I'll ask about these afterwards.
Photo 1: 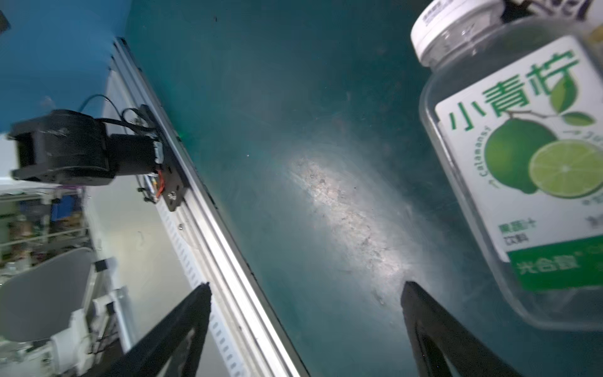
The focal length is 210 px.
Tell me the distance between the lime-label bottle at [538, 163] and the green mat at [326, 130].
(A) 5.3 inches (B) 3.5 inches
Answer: A
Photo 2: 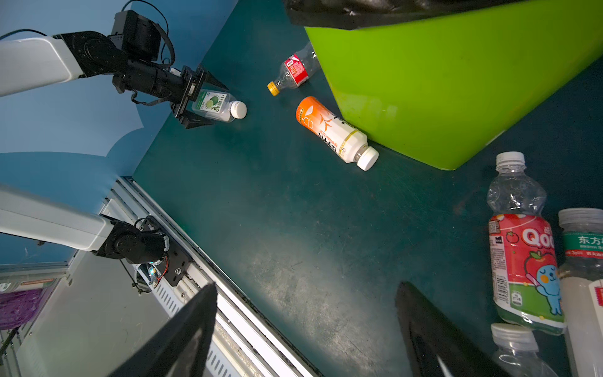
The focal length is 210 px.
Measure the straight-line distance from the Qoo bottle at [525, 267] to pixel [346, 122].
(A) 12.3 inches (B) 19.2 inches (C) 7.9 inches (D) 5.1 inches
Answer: A
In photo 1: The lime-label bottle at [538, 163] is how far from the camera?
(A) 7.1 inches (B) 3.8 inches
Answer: B
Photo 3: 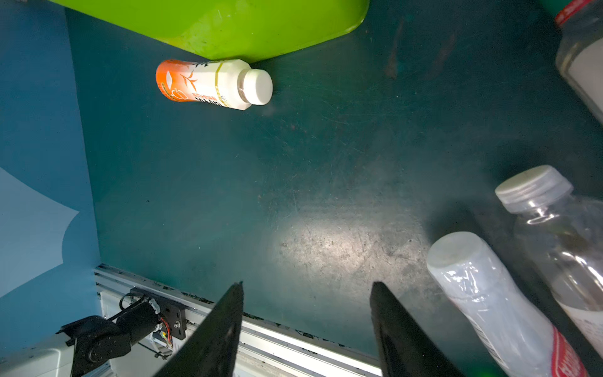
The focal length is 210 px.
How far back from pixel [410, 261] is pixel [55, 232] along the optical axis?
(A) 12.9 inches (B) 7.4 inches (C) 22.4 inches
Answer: A
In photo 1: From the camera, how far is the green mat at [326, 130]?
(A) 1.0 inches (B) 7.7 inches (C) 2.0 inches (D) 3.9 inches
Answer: B
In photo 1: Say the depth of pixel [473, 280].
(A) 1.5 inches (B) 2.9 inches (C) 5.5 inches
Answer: C
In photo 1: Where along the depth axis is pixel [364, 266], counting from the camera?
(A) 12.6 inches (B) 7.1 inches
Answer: B
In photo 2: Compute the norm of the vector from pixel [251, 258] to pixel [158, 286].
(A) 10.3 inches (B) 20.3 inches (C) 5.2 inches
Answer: A
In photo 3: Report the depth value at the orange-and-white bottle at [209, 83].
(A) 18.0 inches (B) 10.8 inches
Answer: B
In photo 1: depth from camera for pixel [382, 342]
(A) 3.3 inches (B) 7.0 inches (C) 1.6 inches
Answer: B
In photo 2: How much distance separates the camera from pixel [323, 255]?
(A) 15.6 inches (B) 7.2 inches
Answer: A
